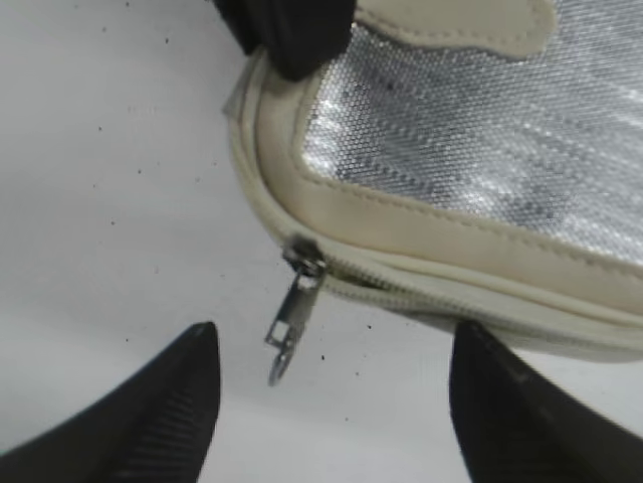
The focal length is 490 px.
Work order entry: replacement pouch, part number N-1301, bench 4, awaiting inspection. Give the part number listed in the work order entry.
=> N-1301
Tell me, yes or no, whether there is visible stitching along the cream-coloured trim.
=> Yes, there is.
depth of the single silver slider at (303,252)
Reply in plain English.
=> Roughly 117 millimetres.
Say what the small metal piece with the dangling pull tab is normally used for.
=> opening and closing a zipper
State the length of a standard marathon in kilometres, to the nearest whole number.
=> 42 km
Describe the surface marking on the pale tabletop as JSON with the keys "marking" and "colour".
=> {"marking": "small scattered specks", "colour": "dark"}
